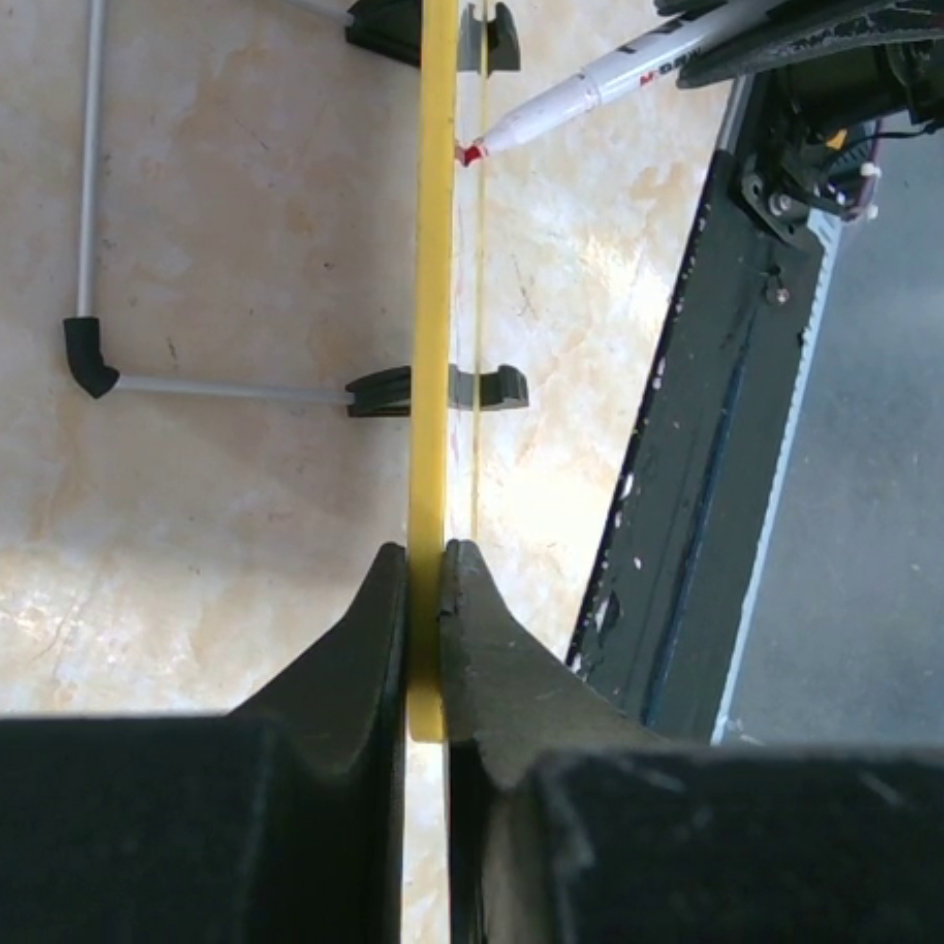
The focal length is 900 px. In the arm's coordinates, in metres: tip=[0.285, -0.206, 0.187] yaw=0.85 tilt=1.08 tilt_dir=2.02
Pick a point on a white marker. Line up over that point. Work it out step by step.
White marker: at (690, 34)
Where the gripper would land: (117, 540)
Gap right in the picture ≈ 0.067 m
Gap up in the picture ≈ 0.113 m
Picture right, in the arm's axes = (cos(yaw), sin(yaw)) = (cos(0.85), sin(0.85)) = (0.660, 0.751)
Picture up, in the arm's axes = (-sin(yaw), cos(yaw)) = (-0.751, 0.660)
Move = gap right · picture right + gap up · picture up = 0.067 · (0.660, 0.751) + 0.113 · (-0.751, 0.660) = (-0.041, 0.125) m
New position = tip + move = (0.285, -0.206) + (-0.041, 0.125) = (0.244, -0.081) m
Distance to move = √((-0.041)² + 0.125²) = 0.132 m
Lined up before the move (within 0.02 m)? 0.132 ≥ 0.02, so no
